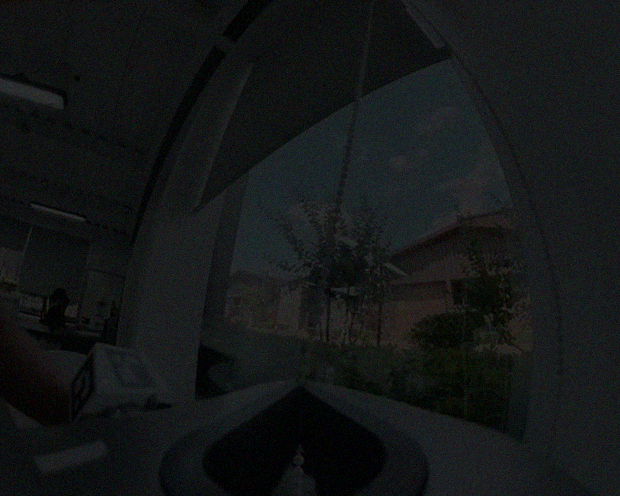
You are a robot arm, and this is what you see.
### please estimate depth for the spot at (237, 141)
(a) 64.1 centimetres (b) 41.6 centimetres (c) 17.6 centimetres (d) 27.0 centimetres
(a)

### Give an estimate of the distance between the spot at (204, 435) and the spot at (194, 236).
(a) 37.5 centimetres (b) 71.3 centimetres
(b)

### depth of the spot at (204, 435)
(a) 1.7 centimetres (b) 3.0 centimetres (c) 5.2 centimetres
(c)

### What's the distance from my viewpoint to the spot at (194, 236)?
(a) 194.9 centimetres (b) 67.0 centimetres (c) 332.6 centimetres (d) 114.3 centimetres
(b)

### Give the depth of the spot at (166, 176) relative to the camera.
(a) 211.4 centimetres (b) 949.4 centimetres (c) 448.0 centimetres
(a)

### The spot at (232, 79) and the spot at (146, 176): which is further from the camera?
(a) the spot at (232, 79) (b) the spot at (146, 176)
(b)

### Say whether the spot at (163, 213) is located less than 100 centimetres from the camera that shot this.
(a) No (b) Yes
(b)

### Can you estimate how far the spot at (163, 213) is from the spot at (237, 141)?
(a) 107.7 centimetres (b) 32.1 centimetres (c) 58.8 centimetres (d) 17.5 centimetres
(b)

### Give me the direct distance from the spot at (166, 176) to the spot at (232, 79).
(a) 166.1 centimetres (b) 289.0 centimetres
(a)

